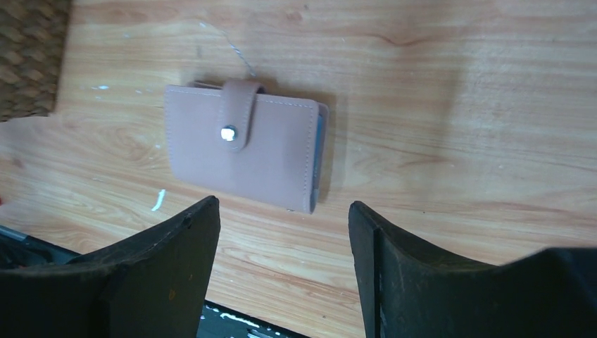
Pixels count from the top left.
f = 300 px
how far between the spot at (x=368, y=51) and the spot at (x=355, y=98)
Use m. roughly 0.027 m
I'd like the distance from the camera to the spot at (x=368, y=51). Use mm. About 163 mm from the camera.
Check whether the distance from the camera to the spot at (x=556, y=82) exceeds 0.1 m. yep
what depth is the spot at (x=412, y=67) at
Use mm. 158 mm.
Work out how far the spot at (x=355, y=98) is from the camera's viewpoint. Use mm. Depth: 175 mm.
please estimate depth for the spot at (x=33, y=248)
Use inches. Maybe 16.1 in.
